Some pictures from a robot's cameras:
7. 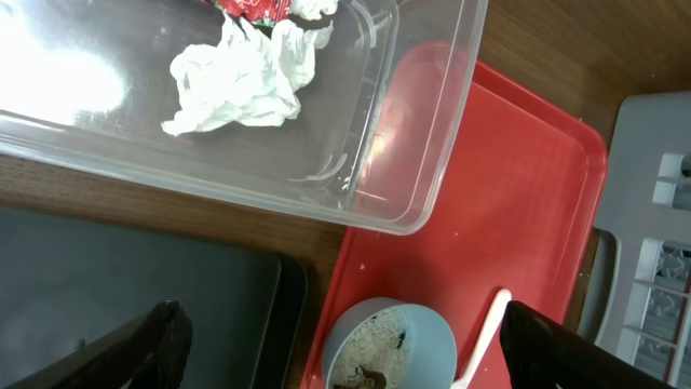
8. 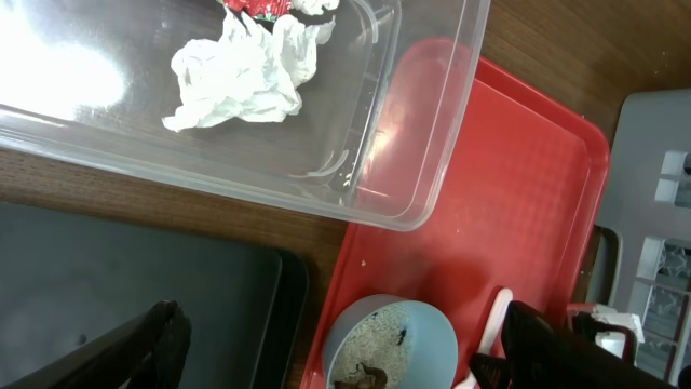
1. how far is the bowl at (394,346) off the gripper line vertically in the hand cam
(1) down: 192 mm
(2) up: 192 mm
1
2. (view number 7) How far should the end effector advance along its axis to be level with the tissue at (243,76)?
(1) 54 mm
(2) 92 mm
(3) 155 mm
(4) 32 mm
3
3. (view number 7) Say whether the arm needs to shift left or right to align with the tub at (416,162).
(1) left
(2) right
2
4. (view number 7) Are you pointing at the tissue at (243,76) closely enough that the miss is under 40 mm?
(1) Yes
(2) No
2
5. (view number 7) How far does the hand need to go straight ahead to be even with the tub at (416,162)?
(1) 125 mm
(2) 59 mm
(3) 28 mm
1
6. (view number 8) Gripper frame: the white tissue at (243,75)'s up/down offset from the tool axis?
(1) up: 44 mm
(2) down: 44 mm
1
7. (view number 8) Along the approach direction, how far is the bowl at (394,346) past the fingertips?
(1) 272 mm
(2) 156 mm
2
